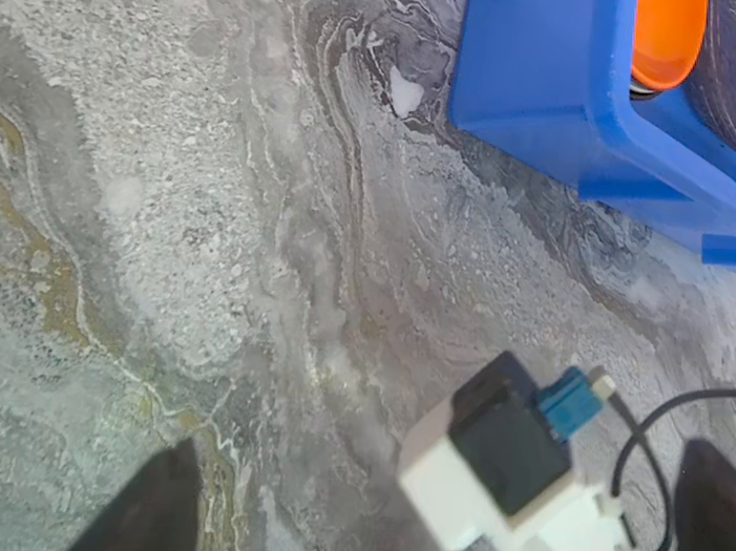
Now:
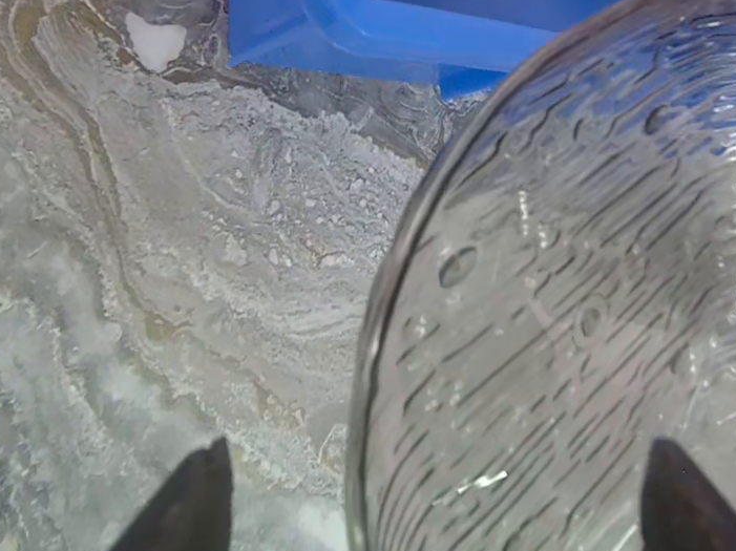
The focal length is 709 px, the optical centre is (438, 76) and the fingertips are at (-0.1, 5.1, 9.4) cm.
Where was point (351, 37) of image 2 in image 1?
[618, 138]
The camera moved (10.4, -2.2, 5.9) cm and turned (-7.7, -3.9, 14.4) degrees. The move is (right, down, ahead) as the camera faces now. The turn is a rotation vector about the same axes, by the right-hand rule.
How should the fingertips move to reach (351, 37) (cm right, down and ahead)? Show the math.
In image 1: (618, 138)
Lens distortion: small
With the camera's turn undone = (618, 138) rotated by (7.7, 3.9, -14.4) degrees = (668, -10)
Parallax in x = 668 - 351 = 317 px
Pixels from centre = 668 - 438 = 230 px
Depth = (focal length * move right - pixels from centre * move ahead) / parallax = (709 * 10.4 - 230 * 5.9) / 317 = (7373.6 - 1357) / 317 = 6016.6 / 317 = 19.0 cm
Right of the camera = (x - centre x) * depth / focal length = (351 - 438) * 19.0 / 709 = -2.3 cm
Down from the camera = (y - centre y) * depth / focal length = (37 - 76) * 19.0 / 709 = -1.0 cm
Offset = (right, down, depth) - fingertips = (-2.3, -1.0, 19.0) - (-0.1, 5.1, 9.4) = (-2.2, -6.1, 9.6) cm
If I closed now, would that point be between the fingertips? no
